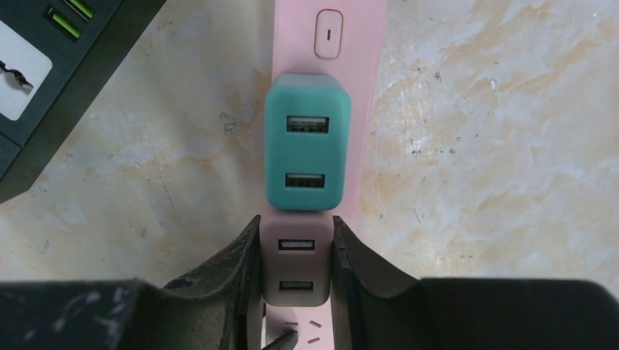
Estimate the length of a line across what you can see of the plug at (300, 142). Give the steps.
Real span ≈ 2.5 cm
Endpoints: (266, 142), (347, 142)
Span in the image = 347 - 266 = 81 px
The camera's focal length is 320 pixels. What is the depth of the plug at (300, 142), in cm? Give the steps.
Distance from the camera = focal length * real span / span in the image = 320 * 2.5 / 81 = 9.9 cm
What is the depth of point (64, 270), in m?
0.198
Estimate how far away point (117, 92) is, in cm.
15.8
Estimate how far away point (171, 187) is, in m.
0.179
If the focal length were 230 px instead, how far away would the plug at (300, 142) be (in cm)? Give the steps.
Distance from the camera = focal length * real span / span in the image = 230 * 2.5 / 81 = 7.1 cm
